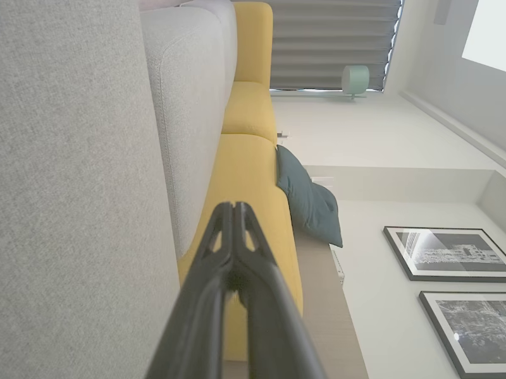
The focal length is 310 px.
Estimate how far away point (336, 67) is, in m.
3.56
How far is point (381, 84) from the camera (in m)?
3.63
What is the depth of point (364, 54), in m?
3.46
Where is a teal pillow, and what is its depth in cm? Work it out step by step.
Position in the image: (309, 200)
Endpoints: (290, 152), (327, 242)
Size in pixels = √((327 - 290)² + (242 - 152)²) = 97 px
Real size ≈ 47.3 cm
Depth = focal length × real size / size in pixels = 310 × 47.3 / 97 = 151.2 cm
